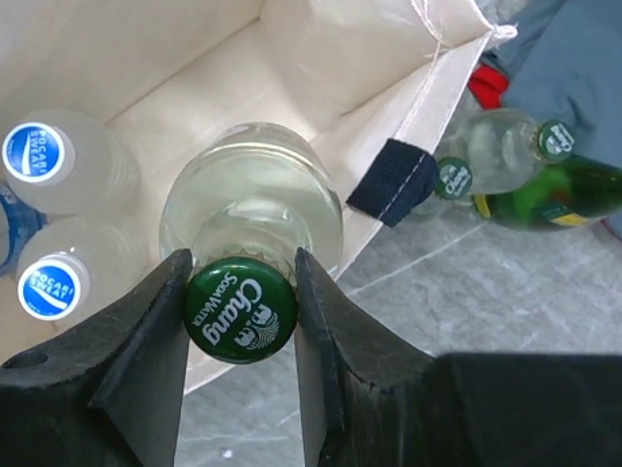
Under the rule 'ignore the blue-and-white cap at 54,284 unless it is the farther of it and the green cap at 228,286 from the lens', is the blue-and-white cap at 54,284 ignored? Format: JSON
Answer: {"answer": "no"}
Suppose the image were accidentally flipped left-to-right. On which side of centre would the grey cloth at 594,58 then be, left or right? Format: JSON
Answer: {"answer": "left"}
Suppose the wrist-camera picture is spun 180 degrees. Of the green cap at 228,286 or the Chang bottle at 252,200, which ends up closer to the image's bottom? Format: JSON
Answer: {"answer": "the Chang bottle"}
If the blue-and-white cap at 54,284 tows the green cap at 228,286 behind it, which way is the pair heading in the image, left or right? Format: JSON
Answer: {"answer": "left"}
